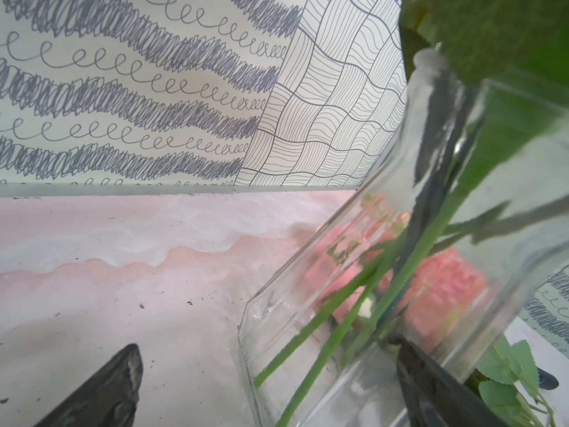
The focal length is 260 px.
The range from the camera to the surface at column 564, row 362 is 38.7 centimeters.
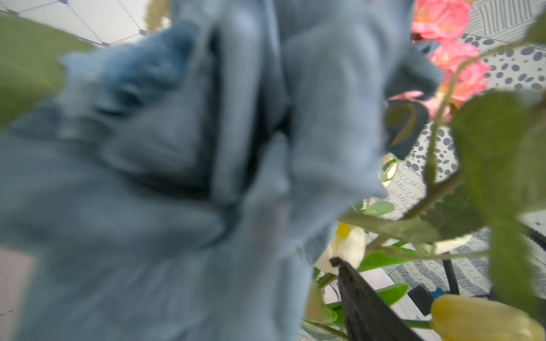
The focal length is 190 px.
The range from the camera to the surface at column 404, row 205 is 60.0 centimeters.
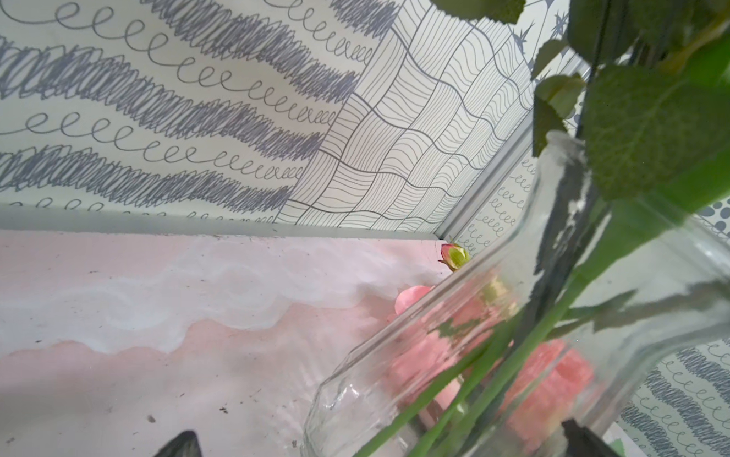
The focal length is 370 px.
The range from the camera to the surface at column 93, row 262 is 20.1 centimeters.
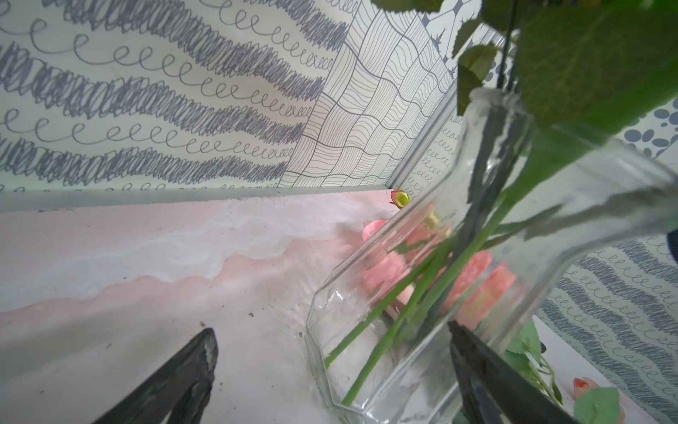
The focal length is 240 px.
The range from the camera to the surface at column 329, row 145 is 37.3 centimeters.
